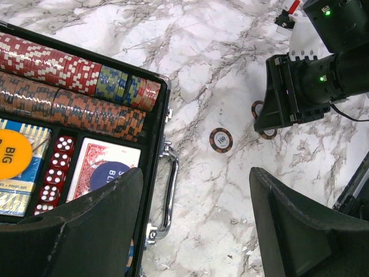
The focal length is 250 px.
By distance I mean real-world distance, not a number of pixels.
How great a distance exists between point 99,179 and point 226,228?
0.188 m

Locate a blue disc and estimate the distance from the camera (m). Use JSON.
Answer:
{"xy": [107, 173], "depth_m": 0.283}

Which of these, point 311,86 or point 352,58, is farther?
point 311,86

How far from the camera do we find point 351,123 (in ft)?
1.696

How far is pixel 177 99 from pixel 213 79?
0.255 ft

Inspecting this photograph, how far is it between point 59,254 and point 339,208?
503 millimetres

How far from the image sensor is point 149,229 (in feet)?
0.931

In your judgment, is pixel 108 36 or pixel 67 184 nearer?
pixel 67 184

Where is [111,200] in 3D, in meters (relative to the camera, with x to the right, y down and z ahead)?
(-0.028, 0.024, 0.100)

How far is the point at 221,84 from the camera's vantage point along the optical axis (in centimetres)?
41.6

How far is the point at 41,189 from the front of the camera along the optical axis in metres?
0.266

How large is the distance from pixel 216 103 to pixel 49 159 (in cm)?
24.4

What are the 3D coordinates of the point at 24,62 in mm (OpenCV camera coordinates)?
(-167, -78, 277)

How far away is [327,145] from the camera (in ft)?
1.547

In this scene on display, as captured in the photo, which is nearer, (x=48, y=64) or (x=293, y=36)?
(x=48, y=64)

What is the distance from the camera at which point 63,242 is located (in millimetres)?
68

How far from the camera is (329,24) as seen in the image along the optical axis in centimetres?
23.7

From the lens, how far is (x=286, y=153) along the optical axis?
16.83 inches

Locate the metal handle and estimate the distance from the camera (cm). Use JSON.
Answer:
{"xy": [168, 191], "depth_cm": 33.1}
